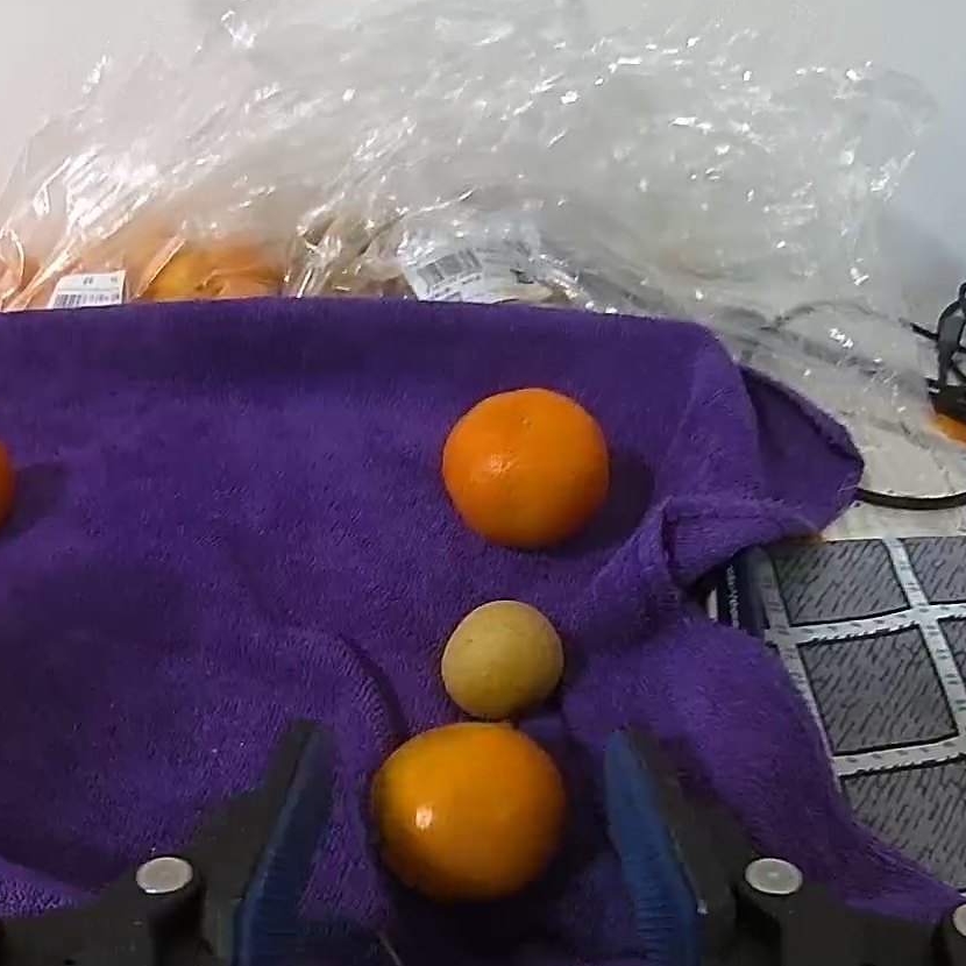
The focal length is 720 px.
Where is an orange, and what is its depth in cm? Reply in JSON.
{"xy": [527, 460], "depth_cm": 16.9}
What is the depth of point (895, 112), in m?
0.229
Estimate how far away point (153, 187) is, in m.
0.291
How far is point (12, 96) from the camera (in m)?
0.296
